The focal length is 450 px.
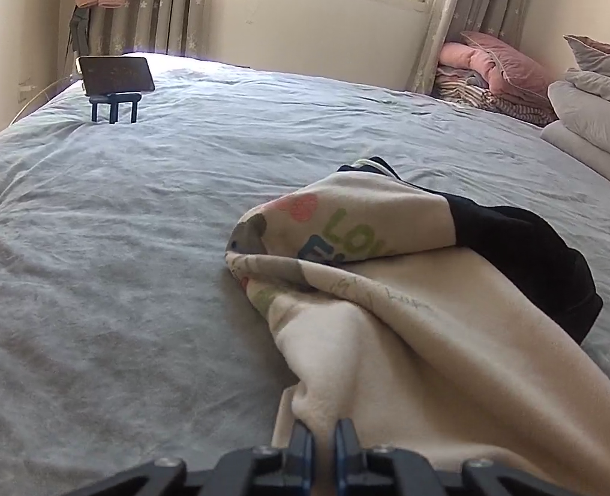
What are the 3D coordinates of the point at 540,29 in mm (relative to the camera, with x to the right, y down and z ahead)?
(1422, -1436, 2285)

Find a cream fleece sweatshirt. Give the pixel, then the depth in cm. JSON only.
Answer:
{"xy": [423, 357], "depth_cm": 20.6}

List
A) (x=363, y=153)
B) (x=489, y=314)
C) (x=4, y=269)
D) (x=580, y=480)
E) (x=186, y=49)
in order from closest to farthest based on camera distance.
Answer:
(x=580, y=480), (x=489, y=314), (x=4, y=269), (x=363, y=153), (x=186, y=49)

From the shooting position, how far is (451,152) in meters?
0.851

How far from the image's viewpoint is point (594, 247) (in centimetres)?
55.9

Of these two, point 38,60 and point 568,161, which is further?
point 38,60

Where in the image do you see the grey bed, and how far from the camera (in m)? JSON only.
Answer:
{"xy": [57, 309], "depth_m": 0.265}

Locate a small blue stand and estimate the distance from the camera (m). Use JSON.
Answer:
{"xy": [114, 100], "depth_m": 0.687}

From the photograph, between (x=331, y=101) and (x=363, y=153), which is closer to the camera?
(x=363, y=153)

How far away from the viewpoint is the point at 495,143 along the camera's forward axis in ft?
3.530

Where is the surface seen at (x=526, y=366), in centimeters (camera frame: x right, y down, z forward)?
(11.0, 5.5, 19.6)

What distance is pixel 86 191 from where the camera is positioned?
424 mm

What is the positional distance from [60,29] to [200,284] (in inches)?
96.18

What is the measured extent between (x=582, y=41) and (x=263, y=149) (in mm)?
1391

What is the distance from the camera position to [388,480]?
8.9cm

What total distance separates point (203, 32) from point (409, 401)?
8.148 ft

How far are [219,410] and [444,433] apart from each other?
0.385ft

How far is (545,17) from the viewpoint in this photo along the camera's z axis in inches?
87.81

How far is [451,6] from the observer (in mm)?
2234

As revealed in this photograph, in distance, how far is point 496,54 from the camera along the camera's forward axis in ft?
6.567
